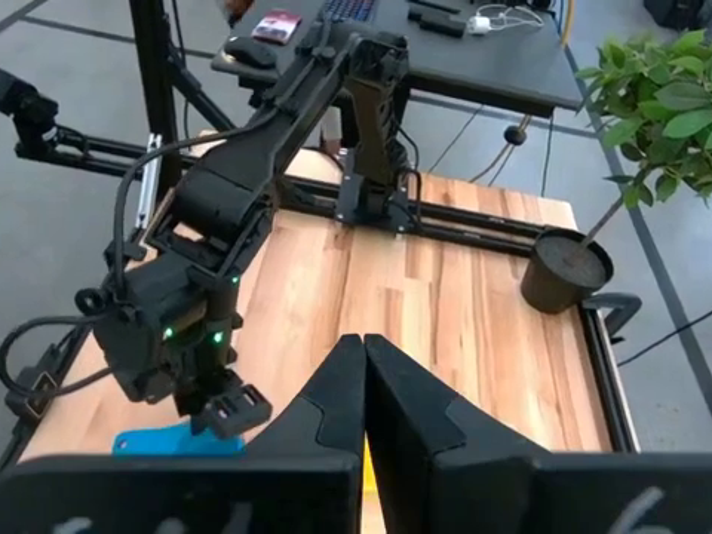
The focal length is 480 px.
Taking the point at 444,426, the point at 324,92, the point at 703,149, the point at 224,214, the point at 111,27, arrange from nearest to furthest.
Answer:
the point at 444,426 < the point at 224,214 < the point at 324,92 < the point at 703,149 < the point at 111,27

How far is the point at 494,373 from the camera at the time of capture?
0.712 metres

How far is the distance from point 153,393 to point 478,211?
2.365 feet

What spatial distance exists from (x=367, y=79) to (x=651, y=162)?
1.136 feet

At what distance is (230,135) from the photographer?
399 mm

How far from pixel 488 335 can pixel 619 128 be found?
33.3cm

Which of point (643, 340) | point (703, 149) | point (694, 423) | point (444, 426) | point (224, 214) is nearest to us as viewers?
point (444, 426)

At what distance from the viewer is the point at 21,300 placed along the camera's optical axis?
1540 millimetres

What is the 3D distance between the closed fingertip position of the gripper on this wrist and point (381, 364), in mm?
21

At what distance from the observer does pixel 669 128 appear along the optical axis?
1.732 ft

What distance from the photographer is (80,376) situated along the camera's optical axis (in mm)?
587

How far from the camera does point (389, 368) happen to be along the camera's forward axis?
0.087 metres

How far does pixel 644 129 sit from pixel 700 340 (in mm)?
1858

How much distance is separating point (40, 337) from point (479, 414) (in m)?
1.753

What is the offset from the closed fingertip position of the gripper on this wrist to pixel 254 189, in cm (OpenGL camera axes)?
(-8.2, 8.0, -26.2)

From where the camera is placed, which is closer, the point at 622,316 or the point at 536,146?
the point at 622,316

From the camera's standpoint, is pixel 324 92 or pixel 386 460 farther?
pixel 324 92

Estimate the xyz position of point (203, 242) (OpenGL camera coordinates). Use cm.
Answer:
(-12.1, 1.9, -37.5)

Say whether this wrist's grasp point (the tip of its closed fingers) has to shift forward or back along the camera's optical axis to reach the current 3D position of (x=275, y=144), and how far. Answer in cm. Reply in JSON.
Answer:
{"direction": "forward", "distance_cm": 28.4}

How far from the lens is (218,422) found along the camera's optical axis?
0.399 m

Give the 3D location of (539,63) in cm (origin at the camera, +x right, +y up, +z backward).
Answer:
(42.3, 47.5, -115.2)

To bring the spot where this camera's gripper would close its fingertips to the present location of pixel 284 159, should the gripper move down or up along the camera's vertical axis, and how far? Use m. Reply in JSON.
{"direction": "up", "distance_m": 0.109}

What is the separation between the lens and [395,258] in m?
0.825

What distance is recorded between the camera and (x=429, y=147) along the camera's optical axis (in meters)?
2.365

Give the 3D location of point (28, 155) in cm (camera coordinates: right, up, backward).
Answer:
(-58.3, 20.0, -81.0)

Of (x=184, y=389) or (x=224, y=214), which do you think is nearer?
(x=224, y=214)

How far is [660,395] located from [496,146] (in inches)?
52.14
